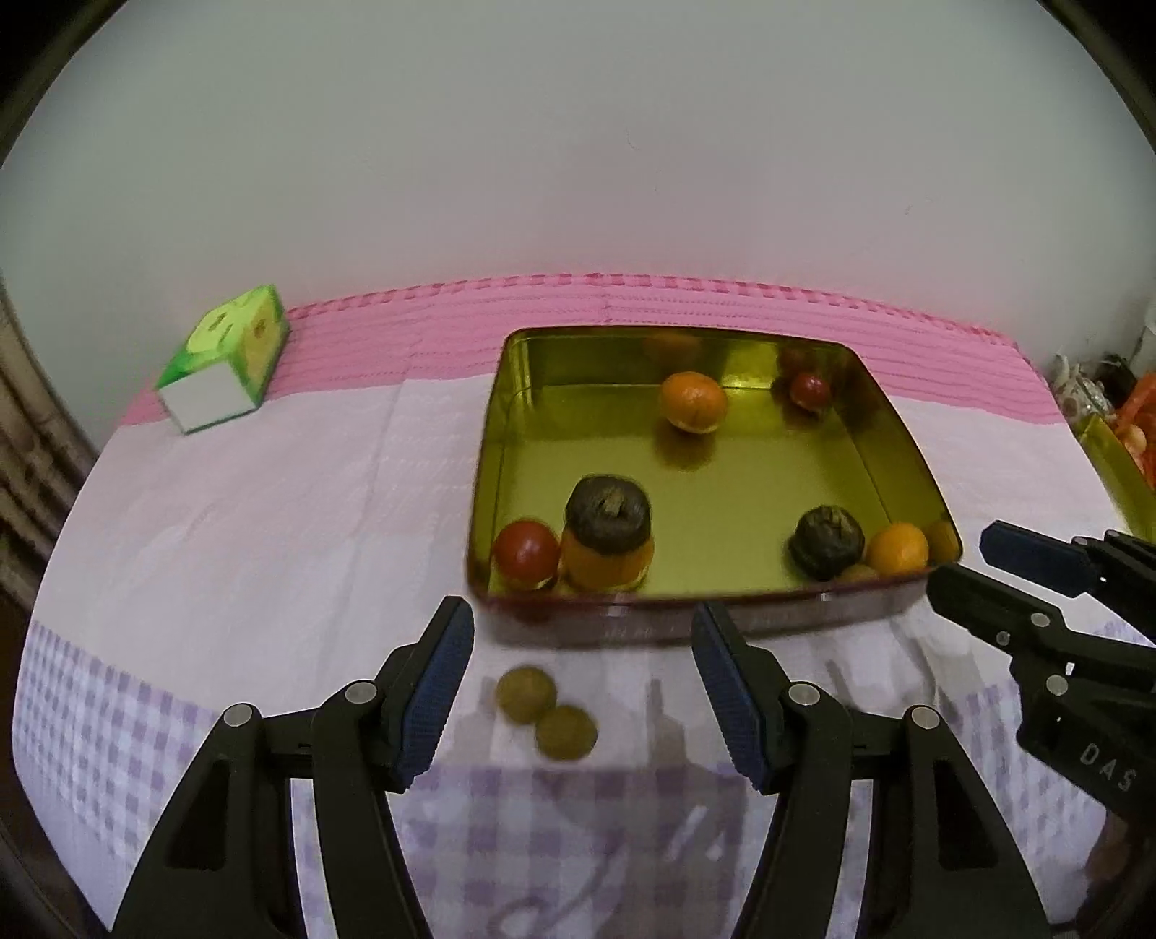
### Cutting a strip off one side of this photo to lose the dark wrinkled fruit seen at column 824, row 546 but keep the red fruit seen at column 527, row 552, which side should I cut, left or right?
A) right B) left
A

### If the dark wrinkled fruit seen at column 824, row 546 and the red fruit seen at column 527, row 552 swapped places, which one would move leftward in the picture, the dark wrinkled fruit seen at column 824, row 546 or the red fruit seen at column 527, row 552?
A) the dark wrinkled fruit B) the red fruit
A

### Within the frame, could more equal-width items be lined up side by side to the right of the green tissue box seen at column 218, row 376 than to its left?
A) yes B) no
A

